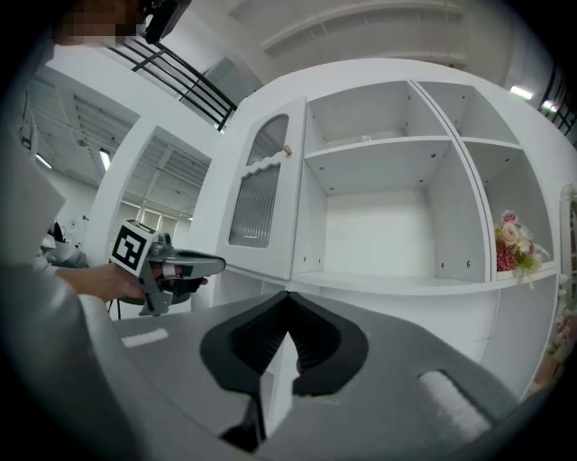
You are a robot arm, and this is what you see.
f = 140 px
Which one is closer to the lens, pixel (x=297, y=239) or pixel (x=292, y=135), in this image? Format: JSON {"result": "pixel (x=297, y=239)"}
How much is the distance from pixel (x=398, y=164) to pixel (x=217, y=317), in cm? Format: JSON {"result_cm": 46.4}
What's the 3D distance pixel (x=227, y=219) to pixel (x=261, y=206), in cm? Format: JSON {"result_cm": 14.9}
